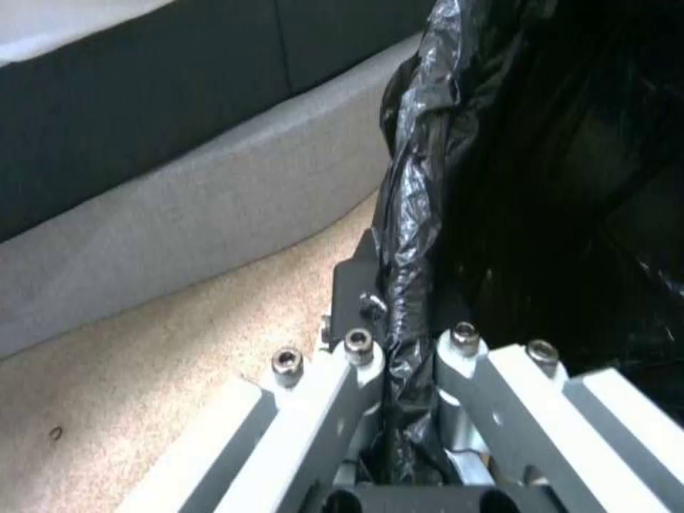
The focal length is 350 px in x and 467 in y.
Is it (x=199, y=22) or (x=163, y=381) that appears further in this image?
(x=163, y=381)

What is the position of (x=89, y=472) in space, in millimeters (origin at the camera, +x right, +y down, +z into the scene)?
(-308, 197, 421)

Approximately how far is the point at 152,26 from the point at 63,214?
0.203m

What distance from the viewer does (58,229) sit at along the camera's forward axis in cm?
42.0

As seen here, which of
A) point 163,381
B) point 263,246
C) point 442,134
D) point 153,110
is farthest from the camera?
point 263,246

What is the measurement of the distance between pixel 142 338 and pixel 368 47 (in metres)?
0.474

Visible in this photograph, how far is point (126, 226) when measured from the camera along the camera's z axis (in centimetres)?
46.1

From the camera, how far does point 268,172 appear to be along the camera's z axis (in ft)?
1.667

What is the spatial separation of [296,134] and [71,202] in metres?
0.280

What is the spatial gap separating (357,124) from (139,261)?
0.359 m

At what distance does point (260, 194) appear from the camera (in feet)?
1.713

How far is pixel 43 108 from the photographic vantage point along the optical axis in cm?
34.1

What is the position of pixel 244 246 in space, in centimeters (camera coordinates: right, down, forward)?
(-15.6, -1.3, 56.0)

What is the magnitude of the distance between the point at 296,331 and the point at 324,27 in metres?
0.321

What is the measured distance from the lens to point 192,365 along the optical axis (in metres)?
0.483

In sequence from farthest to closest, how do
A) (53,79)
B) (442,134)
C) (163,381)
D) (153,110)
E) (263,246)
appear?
(263,246)
(163,381)
(153,110)
(53,79)
(442,134)

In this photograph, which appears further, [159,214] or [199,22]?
[159,214]

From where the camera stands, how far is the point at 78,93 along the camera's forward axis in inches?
13.87

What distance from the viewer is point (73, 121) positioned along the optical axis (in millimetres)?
360

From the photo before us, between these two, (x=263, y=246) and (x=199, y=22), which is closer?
(x=199, y=22)

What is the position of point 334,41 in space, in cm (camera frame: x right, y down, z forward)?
(-0.9, -23.2, 49.9)

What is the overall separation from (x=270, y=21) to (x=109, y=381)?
0.425m

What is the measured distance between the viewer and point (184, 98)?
1.365 ft
